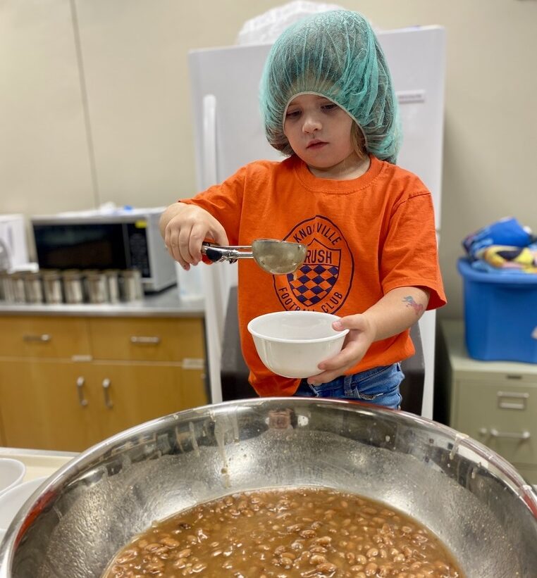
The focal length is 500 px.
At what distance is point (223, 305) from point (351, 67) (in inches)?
42.8

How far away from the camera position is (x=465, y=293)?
77.1 inches

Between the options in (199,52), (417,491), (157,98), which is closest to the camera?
(417,491)

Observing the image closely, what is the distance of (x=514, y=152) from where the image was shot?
7.29ft

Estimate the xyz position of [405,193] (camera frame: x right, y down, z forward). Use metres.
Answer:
(0.25, -0.17, 0.90)

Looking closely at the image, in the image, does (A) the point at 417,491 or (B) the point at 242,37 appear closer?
(A) the point at 417,491

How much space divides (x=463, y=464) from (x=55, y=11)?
282cm

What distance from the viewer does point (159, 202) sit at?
8.69 ft

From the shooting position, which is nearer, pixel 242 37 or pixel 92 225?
pixel 242 37

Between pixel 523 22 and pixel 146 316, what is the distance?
6.66 feet

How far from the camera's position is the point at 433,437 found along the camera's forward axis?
2.39 ft

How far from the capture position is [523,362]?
187 cm

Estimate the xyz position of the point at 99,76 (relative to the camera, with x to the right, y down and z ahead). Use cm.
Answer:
(-87, -110, 255)

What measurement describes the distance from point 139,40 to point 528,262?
2.06 m

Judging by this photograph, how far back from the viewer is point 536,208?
7.38ft

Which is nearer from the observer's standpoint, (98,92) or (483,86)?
(483,86)

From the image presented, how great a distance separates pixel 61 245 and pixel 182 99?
0.93m

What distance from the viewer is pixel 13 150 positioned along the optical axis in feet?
9.05

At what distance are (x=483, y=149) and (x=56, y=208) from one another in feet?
7.31

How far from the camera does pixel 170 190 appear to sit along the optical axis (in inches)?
103

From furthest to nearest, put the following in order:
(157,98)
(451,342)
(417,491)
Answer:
1. (157,98)
2. (451,342)
3. (417,491)

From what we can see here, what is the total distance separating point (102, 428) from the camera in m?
2.28

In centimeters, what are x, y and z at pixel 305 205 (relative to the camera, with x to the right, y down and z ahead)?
(7, -16, 95)
